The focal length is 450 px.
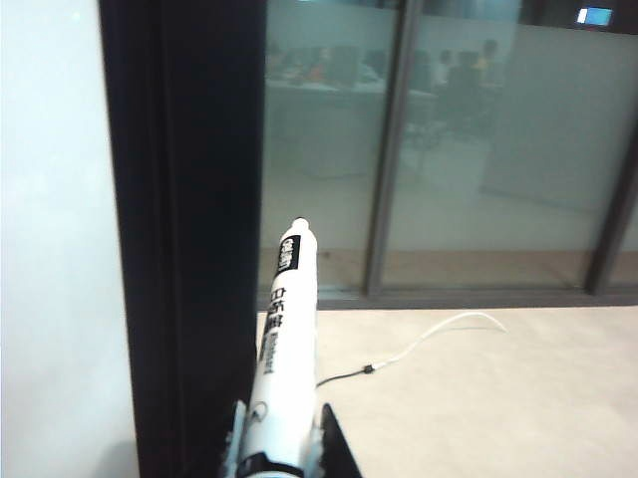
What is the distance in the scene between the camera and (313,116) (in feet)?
5.265

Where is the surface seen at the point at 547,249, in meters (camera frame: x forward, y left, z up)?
(1.966, -0.963, -0.051)

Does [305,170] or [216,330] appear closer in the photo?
[216,330]

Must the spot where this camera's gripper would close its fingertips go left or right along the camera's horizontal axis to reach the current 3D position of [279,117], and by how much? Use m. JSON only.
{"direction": "left", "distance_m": 0.149}

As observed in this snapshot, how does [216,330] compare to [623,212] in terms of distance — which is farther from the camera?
[623,212]

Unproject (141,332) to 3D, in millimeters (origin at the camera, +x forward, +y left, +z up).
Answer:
(117, 47, -24)

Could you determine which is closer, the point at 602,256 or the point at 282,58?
the point at 282,58

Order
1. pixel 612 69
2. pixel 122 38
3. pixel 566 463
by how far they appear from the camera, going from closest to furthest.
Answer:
pixel 122 38 < pixel 566 463 < pixel 612 69

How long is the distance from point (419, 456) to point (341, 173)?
3.210 feet

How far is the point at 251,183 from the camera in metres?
0.102

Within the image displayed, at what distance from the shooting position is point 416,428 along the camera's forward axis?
4.514 ft

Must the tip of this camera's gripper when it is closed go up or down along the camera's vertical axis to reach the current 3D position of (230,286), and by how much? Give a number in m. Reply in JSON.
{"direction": "up", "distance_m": 0.025}

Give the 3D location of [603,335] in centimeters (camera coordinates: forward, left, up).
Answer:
(193.9, -118.7, -41.6)

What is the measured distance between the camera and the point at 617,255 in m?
2.026

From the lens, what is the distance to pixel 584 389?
161.4 cm

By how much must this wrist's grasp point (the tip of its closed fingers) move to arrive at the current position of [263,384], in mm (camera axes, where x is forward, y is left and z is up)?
(4, 5, 5)

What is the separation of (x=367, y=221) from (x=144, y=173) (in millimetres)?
1716

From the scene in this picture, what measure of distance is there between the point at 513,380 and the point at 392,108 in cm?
106.5

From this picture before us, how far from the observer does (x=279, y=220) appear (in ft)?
5.761

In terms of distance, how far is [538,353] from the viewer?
1.791 m

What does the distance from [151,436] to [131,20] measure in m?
0.108

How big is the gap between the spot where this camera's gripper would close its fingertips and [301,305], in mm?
38

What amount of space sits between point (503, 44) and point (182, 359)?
1756mm

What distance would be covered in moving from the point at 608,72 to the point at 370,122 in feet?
2.951

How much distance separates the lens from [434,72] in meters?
1.595

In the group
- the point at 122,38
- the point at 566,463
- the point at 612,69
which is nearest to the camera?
the point at 122,38

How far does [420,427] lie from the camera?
1382 mm
